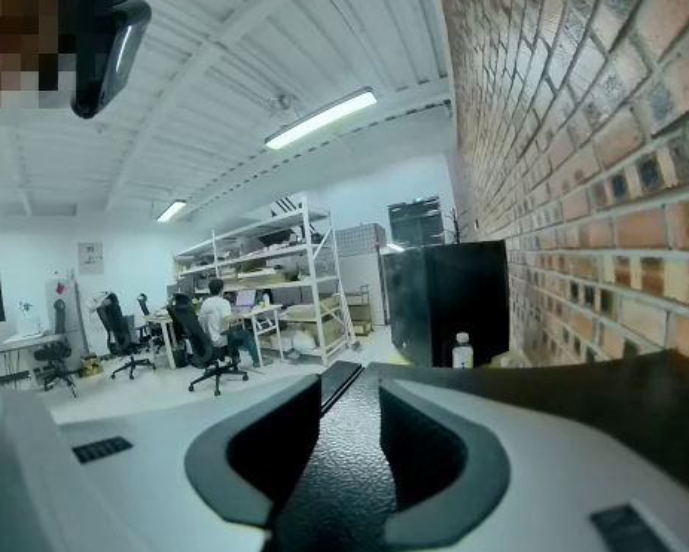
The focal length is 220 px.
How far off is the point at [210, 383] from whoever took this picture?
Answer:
Estimated at 2.25 metres.
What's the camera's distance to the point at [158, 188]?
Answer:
3.05 metres or so.
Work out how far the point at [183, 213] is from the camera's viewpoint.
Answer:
It's 3.84 metres away.
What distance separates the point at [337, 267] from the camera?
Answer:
The camera is 3.07 metres from the point at [337, 267].
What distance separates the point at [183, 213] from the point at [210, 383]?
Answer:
Around 3.40 metres.
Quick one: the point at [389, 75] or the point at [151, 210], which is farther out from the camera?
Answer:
The farther one is the point at [151, 210].
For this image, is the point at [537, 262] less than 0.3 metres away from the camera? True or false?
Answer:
False
